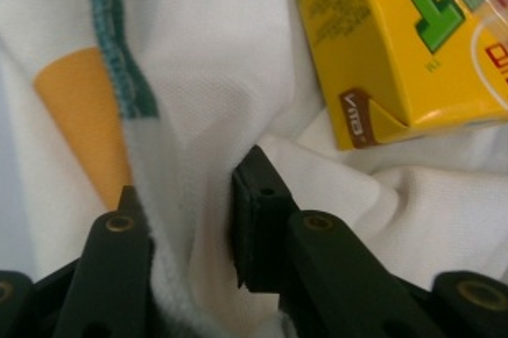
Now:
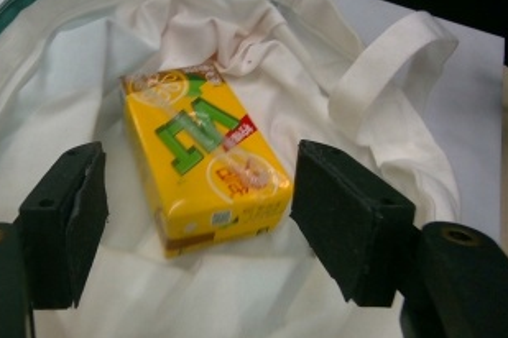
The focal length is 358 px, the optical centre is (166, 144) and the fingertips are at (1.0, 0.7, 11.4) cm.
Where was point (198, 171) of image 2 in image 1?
[456, 46]
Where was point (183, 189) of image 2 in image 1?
[437, 81]
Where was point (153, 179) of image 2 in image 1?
[387, 57]
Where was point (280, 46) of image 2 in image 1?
out of view
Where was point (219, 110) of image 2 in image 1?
out of view
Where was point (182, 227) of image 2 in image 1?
[411, 134]
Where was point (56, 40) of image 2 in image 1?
out of view
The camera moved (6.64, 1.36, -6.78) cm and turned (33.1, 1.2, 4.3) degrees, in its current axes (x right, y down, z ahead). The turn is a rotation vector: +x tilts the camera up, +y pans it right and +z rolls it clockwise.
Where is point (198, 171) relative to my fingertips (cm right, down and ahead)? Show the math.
Match in image 1: (456, 46)
Lens distortion: small
With the camera's turn undone = (456, 46) rotated by (-33.1, -1.2, -4.3) degrees = (443, 237)
Parallax in x = 443 - 198 = 245 px
Pixels from centre = 443 - 166 = 277 px
Depth = (focal length * move right - pixels from centre * move ahead) / parallax = (358 * 6.64 - 277 * (-6.78)) / 245 = (2377.12 - (-1878.06)) / 245 = 4255.18 / 245 = 17.4 cm
Right of the camera = (x - centre x) * depth / focal length = (198 - 166) * 17.4 / 358 = 1.6 cm
Down from the camera = (y - centre y) * depth / focal length = (171 - 144) * 17.4 / 358 = 1.3 cm
Offset = (right, down, depth) - fingertips = (1.6, 1.3, 17.4) - (1.0, 0.7, 11.4) = (0.6, 0.6, 6.0) cm
Between the fingers? no
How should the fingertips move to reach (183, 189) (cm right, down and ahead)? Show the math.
Match in image 1: (437, 81)
Lens distortion: small
With the camera's turn undone = (437, 81) rotated by (-33.1, -1.2, -4.3) degrees = (442, 274)
Parallax in x = 442 - 183 = 259 px
Pixels from centre = 442 - 166 = 276 px
Depth = (focal length * move right - pixels from centre * move ahead) / parallax = (358 * 6.64 - 276 * (-6.78)) / 259 = (2377.12 - (-1871.28)) / 259 = 4248.4 / 259 = 16.4 cm
Right of the camera = (x - centre x) * depth / focal length = (183 - 166) * 16.4 / 358 = 0.8 cm
Down from the camera = (y - centre y) * depth / focal length = (189 - 144) * 16.4 / 358 = 2.1 cm
Offset = (right, down, depth) - fingertips = (0.8, 2.1, 16.4) - (1.0, 0.7, 11.4) = (-0.2, 1.4, 5.0) cm
Between the fingers? no
